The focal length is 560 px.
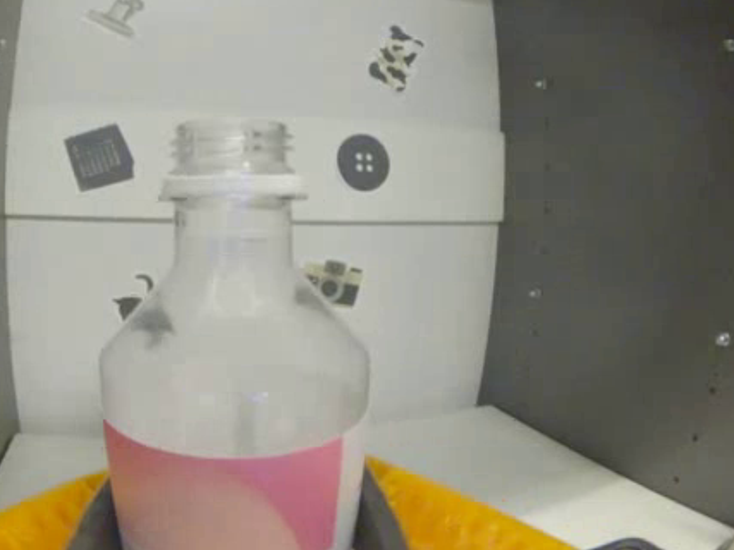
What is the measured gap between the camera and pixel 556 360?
1.268ft

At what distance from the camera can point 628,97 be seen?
30.5 centimetres

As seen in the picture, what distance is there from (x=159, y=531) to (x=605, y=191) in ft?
1.08

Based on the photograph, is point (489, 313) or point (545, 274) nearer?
point (545, 274)

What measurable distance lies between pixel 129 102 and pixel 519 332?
1.159 ft

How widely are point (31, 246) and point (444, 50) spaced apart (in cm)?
36.1

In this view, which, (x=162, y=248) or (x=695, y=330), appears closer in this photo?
(x=695, y=330)

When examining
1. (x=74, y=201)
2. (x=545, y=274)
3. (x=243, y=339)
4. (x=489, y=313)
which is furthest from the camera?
(x=489, y=313)

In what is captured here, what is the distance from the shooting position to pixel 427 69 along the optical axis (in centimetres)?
40.7

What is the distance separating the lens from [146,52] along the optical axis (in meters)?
0.33

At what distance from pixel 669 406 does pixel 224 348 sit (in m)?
0.29

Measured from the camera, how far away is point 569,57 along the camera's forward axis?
348mm

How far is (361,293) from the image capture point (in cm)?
41.7

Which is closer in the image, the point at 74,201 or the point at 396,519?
the point at 396,519

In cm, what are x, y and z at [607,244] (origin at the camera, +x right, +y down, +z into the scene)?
(15.9, -1.6, 33.8)

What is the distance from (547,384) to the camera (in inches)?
15.51

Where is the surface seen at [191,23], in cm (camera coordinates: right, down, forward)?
(-11.9, -20.3, 33.7)

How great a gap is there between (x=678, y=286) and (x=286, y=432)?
26.8cm

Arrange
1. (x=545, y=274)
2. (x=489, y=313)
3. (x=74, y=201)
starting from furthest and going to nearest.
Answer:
(x=489, y=313) → (x=545, y=274) → (x=74, y=201)

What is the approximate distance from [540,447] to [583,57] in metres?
0.31

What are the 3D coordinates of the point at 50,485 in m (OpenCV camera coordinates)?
(-0.181, 0.157, 0.275)

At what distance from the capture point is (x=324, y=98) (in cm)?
38.1

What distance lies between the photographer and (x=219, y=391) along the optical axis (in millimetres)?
97
